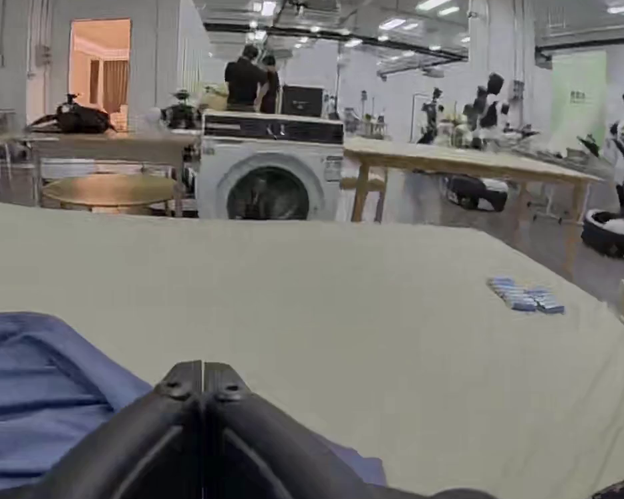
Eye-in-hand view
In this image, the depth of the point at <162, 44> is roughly 522.0 cm.
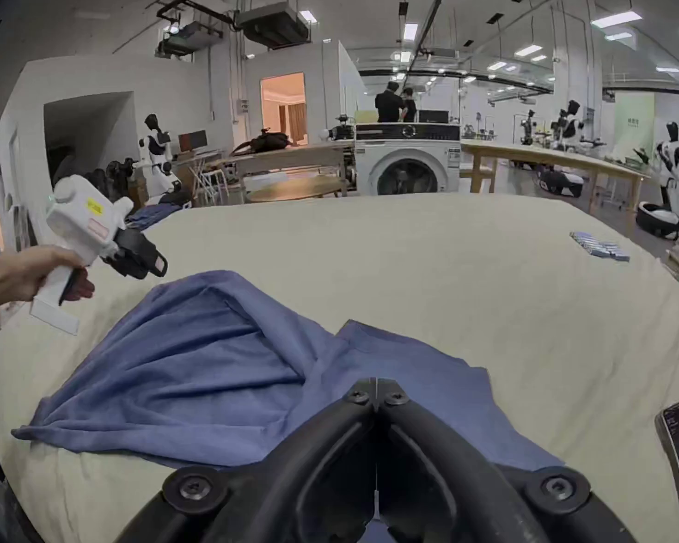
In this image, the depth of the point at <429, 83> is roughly 623.9 cm.
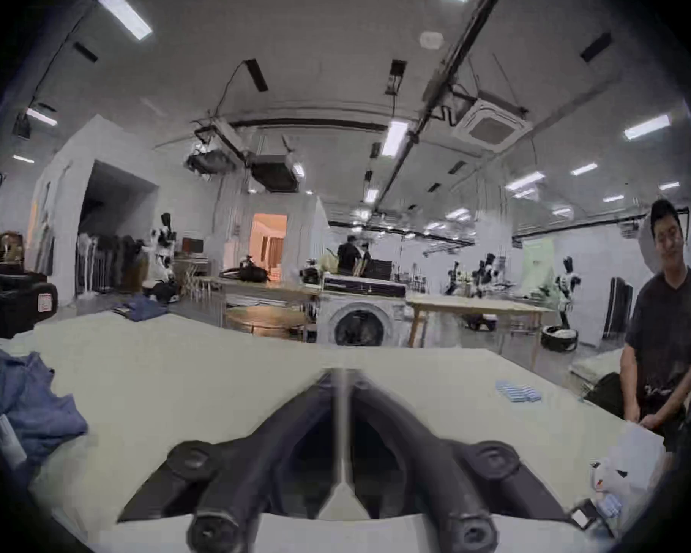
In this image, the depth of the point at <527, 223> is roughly 628.8 cm.
